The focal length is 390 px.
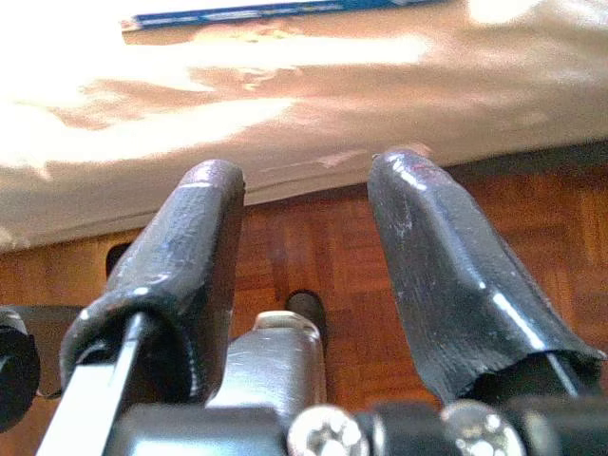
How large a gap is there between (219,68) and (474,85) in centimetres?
18.7

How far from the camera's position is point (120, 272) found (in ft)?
0.200

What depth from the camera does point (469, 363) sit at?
6.0 centimetres

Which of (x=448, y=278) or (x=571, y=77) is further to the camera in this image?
(x=571, y=77)

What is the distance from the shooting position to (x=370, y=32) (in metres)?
0.247

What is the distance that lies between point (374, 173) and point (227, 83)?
0.620ft

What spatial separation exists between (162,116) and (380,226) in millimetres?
225

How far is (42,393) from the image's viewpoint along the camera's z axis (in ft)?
1.109

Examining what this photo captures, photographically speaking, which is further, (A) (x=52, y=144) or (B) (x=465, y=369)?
(A) (x=52, y=144)

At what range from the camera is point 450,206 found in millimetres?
66

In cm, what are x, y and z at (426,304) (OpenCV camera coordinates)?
(2.3, 1.4, 6.8)

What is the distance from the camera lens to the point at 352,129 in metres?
0.298

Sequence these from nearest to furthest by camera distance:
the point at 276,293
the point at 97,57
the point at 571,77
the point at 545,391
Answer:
1. the point at 545,391
2. the point at 97,57
3. the point at 571,77
4. the point at 276,293

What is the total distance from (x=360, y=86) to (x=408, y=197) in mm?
220

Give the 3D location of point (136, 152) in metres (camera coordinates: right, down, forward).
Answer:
(-0.121, -0.054, 0.280)

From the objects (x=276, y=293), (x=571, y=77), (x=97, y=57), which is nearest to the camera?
(x=97, y=57)

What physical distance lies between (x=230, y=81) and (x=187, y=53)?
31 mm

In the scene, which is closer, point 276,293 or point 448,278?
point 448,278

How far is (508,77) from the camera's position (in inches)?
11.08

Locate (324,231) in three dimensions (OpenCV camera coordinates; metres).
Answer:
(0.044, 0.011, 0.682)

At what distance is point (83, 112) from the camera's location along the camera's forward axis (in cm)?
25.5

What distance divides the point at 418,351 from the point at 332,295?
24.44 inches

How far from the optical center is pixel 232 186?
7.9 centimetres
